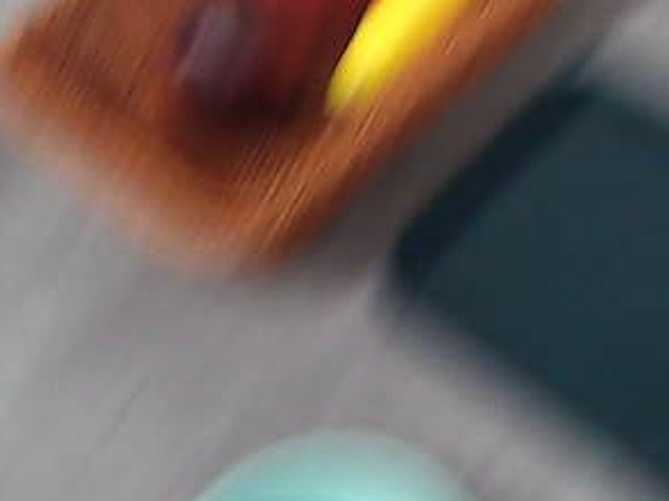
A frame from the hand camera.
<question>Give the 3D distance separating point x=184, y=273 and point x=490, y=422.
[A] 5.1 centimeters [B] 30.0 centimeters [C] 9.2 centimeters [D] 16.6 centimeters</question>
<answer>[D] 16.6 centimeters</answer>
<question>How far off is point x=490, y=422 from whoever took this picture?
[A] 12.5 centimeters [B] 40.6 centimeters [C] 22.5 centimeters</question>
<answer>[B] 40.6 centimeters</answer>
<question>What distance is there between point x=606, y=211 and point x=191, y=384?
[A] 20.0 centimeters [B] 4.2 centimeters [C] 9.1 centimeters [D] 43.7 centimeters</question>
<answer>[A] 20.0 centimeters</answer>
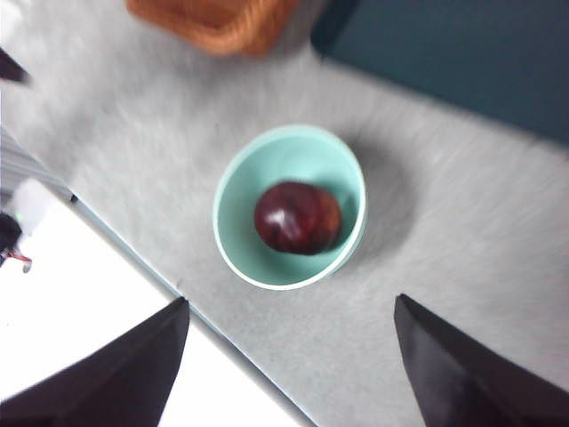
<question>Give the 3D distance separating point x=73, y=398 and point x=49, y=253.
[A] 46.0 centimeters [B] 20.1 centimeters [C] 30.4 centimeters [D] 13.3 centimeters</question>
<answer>[A] 46.0 centimeters</answer>
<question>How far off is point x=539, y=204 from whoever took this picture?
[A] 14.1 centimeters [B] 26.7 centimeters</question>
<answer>[B] 26.7 centimeters</answer>
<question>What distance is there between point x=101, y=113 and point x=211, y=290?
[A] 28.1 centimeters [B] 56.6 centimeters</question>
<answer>[A] 28.1 centimeters</answer>
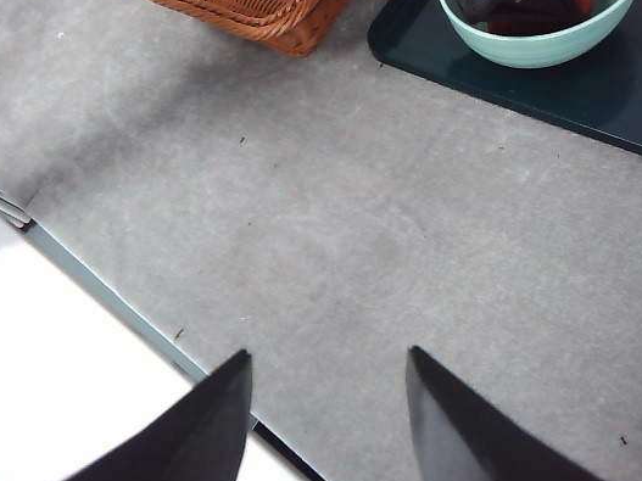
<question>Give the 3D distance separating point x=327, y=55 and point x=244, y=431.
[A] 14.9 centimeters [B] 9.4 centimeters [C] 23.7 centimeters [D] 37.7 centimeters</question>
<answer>[D] 37.7 centimeters</answer>
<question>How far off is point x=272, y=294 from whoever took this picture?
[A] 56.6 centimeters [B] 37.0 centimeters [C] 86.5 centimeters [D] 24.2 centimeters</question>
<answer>[B] 37.0 centimeters</answer>
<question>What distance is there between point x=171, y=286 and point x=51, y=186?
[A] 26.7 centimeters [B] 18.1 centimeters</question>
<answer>[B] 18.1 centimeters</answer>
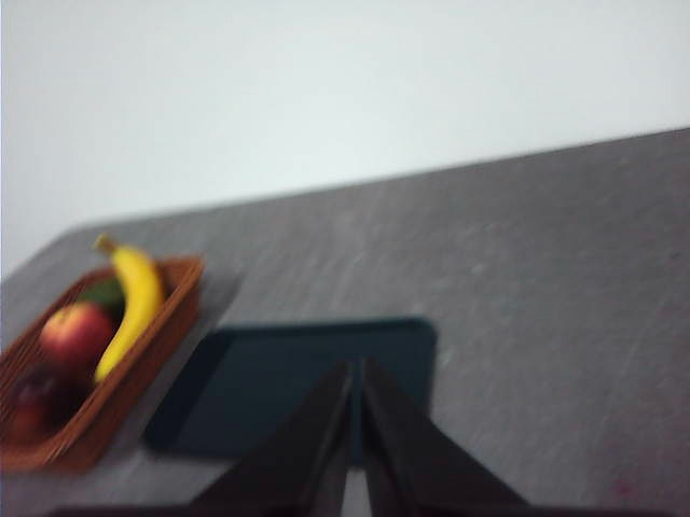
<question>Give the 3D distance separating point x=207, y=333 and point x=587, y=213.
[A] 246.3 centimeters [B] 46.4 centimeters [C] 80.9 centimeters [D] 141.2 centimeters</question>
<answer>[B] 46.4 centimeters</answer>
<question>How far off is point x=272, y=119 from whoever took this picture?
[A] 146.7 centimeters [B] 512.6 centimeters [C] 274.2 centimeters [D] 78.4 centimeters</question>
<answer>[D] 78.4 centimeters</answer>
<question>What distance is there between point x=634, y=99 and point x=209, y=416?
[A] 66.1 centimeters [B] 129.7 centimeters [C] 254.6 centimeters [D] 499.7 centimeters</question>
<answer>[A] 66.1 centimeters</answer>
